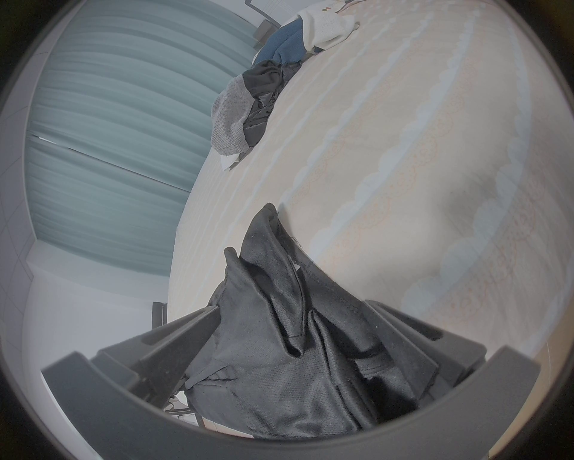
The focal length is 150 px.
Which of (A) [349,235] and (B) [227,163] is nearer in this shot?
(A) [349,235]

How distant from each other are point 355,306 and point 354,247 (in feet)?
0.130

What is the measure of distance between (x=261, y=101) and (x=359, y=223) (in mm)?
368

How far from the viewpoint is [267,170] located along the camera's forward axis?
8.95 inches

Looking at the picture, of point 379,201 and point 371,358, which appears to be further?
point 379,201

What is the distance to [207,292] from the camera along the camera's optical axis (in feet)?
0.943

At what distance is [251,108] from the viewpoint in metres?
0.292

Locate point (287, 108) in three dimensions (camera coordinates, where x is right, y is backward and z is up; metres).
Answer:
(0.002, -0.244, 0.228)

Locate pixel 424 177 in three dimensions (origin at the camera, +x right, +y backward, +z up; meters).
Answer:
(0.088, -0.076, 0.034)

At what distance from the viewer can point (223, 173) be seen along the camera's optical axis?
1.407ft

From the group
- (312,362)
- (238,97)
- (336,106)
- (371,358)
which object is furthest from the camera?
(238,97)

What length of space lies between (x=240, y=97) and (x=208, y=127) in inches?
49.01

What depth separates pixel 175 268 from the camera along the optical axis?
777 mm

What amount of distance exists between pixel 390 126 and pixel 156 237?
233.2 centimetres

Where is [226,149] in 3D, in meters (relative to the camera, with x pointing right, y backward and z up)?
(-0.129, -0.296, 0.173)

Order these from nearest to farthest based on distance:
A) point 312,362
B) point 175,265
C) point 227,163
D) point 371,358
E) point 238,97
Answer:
point 371,358 < point 312,362 < point 238,97 < point 227,163 < point 175,265

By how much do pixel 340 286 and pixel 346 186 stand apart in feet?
0.257

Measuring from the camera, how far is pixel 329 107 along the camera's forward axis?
159 millimetres

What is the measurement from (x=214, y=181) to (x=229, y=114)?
0.287 m

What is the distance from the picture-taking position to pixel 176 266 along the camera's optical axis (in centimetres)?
75.1

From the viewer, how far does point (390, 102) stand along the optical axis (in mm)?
100

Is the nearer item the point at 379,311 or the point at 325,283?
the point at 379,311

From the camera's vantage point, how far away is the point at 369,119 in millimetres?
115
